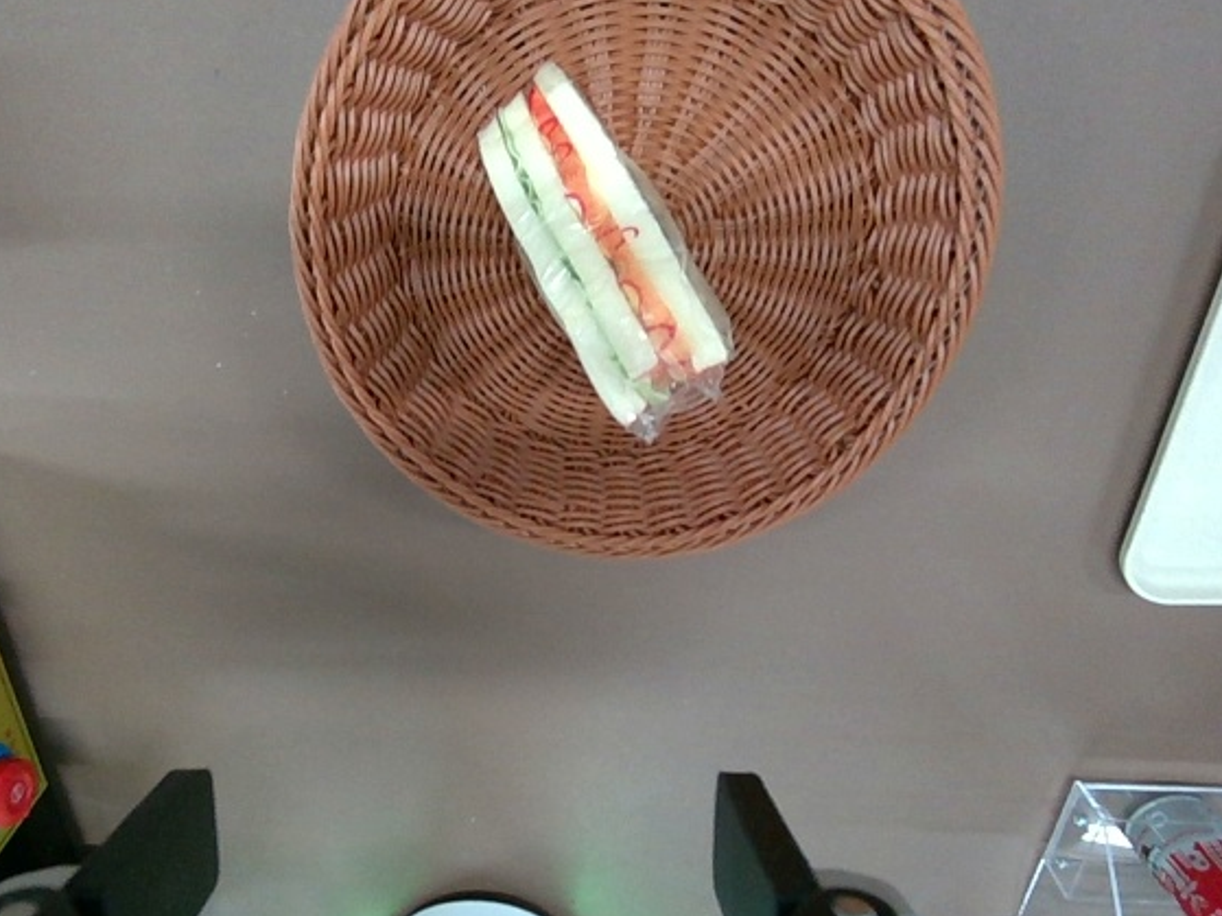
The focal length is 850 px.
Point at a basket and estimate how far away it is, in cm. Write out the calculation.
Pixel: (807, 116)
Edge pixels: (298, 266), (989, 266)
Apparent size = 989 - 298 = 691 px
Physical size ≈ 29.0 cm
Distance from the camera = focal length * physical size / apparent size = 850 * 29.0 / 691 = 35.7 cm
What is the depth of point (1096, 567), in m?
0.478
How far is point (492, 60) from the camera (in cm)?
36.0
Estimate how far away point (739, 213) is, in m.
0.383
